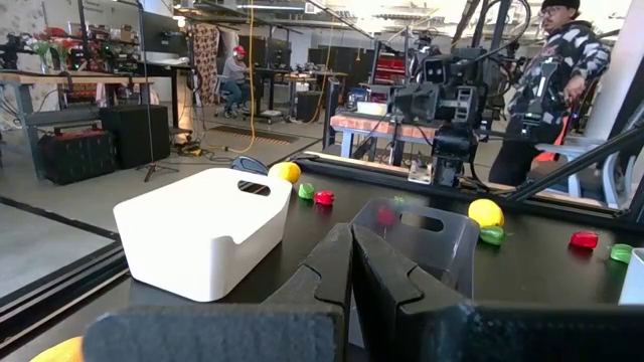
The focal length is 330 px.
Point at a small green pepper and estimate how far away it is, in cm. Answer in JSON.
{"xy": [493, 234], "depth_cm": 51.7}
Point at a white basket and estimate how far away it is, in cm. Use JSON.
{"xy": [197, 242], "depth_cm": 30.8}
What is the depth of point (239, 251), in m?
0.353
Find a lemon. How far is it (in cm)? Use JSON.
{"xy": [484, 211], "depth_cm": 55.2}
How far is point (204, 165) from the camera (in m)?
3.445
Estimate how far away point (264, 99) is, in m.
5.104
